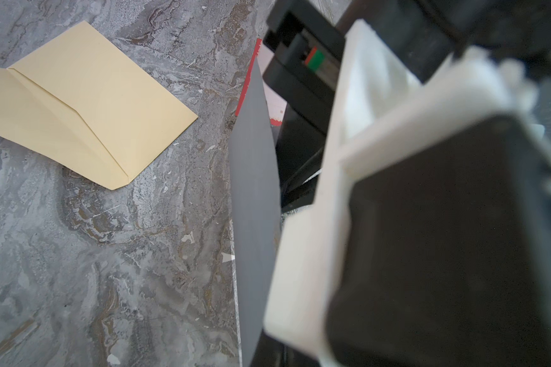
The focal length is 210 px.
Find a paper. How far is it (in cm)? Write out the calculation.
Pixel: (76, 103)
Edges: (41, 153), (124, 54)
Size in pixels = √((124 − 41)² + (153 − 54)²) = 129 px
Physical size ≈ 15.2 cm
Distance = focal length × physical size / size in pixels = 210 × 15.2 / 129 = 24.7 cm
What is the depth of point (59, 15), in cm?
29.6
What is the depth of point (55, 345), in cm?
19.7
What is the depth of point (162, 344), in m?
0.204
